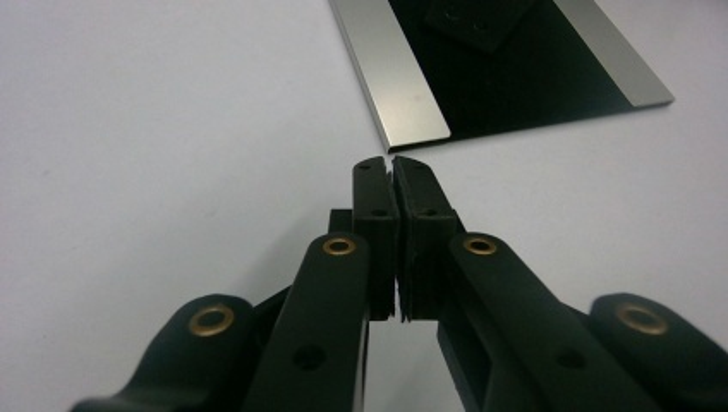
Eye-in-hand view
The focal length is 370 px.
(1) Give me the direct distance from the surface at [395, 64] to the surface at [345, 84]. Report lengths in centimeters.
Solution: Just about 2.9 centimeters.
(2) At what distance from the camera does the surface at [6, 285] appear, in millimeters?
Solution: 118 millimeters, roughly.
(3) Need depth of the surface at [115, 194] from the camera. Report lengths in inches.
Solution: That's 5.4 inches.
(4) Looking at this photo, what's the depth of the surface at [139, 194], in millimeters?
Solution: About 137 millimeters from the camera.
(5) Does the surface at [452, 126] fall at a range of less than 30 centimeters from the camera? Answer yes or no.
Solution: Yes
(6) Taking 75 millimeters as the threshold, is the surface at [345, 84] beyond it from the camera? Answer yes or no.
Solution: Yes
